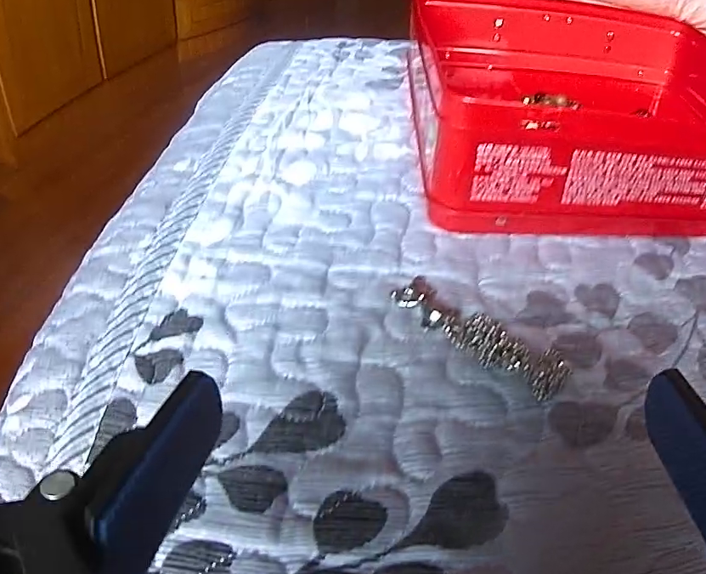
A string stretched from point column 262, row 12 to point column 276, row 250 would measure 89 inches.
A string stretched from point column 691, row 163 to point column 250, row 349 would measure 9 inches.
A string stretched from point column 561, row 356 to point column 612, row 378 would measure 1 inch.
Measured from the camera, the closer of point column 276, row 250 and point column 612, row 378 is point column 612, row 378.
From the viewpoint of this photo, point column 107, row 4 is 53 inches away.
The distance from the camera to point column 691, row 163 is 8 inches.
The range from the camera to point column 262, row 12 is 83 inches.
